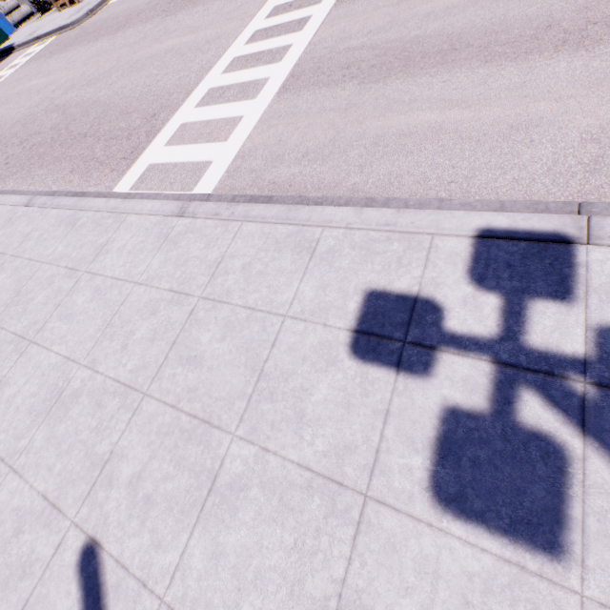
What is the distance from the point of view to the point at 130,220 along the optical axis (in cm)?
526

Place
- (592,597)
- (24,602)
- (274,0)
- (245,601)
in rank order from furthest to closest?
(274,0) > (24,602) > (245,601) > (592,597)

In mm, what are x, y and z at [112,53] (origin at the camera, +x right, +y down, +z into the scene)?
(-8176, -10692, 12984)

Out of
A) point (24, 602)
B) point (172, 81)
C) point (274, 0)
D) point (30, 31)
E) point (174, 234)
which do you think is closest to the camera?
point (24, 602)

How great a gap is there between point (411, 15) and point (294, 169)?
15.1 ft

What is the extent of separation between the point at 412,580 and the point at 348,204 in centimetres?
377

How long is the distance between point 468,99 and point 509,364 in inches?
162

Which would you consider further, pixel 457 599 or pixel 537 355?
pixel 537 355

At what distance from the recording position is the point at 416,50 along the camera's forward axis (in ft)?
18.2

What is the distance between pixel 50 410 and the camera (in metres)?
3.68

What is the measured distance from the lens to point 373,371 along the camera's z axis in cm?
269

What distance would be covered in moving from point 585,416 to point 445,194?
8.81ft

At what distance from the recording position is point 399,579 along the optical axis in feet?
6.50

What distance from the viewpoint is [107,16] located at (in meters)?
18.2

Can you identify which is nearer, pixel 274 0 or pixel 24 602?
pixel 24 602

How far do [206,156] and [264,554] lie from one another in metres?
6.35

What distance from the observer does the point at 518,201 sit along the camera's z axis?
10.8ft

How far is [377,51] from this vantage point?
235 inches

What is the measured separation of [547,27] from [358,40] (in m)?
3.40

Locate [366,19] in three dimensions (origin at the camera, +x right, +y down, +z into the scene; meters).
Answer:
(1.38, -6.40, 6.84)

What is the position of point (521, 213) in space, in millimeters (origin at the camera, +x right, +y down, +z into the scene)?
(2280, -967, 3207)

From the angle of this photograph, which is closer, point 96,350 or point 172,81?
point 96,350

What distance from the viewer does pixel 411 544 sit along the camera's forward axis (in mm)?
2045
